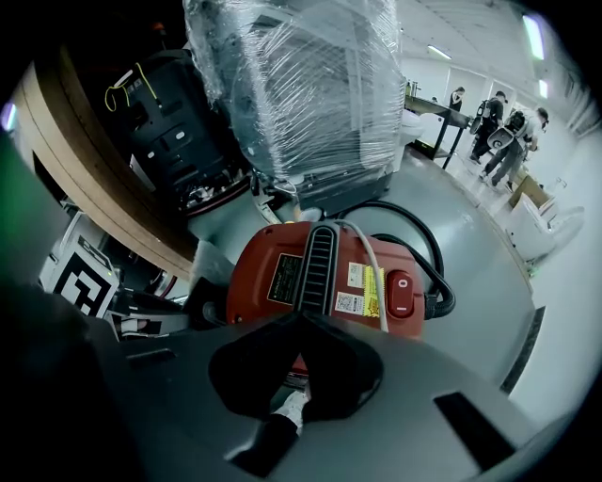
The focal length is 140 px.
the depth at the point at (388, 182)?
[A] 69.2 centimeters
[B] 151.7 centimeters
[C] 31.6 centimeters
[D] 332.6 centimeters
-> A
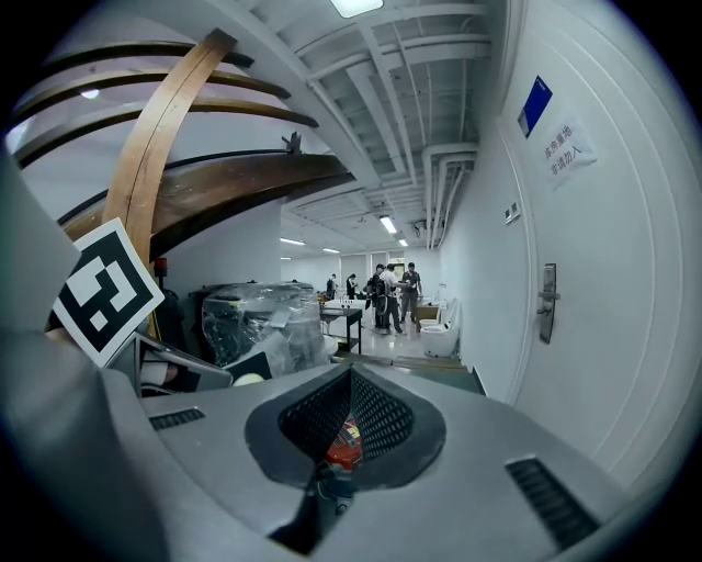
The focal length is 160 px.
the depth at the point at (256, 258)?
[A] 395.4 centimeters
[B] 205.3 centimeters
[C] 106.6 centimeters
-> B
